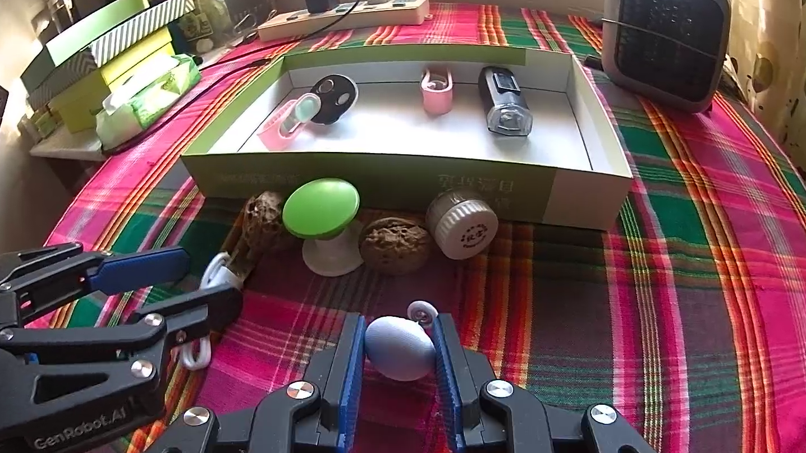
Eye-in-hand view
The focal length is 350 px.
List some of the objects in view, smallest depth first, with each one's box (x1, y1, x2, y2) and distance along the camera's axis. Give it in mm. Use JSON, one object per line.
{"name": "green cardboard box lid", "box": [181, 43, 632, 230], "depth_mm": 127}
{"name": "white round cap", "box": [432, 199, 499, 260], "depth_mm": 134}
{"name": "green knob", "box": [282, 178, 360, 239], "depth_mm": 138}
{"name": "black bicycle light", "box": [478, 67, 533, 137], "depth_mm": 189}
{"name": "pink plastic object", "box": [257, 98, 306, 151], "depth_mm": 204}
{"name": "black round object", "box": [310, 74, 358, 125], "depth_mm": 226}
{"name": "pink plastic object", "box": [421, 69, 453, 115], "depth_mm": 227}

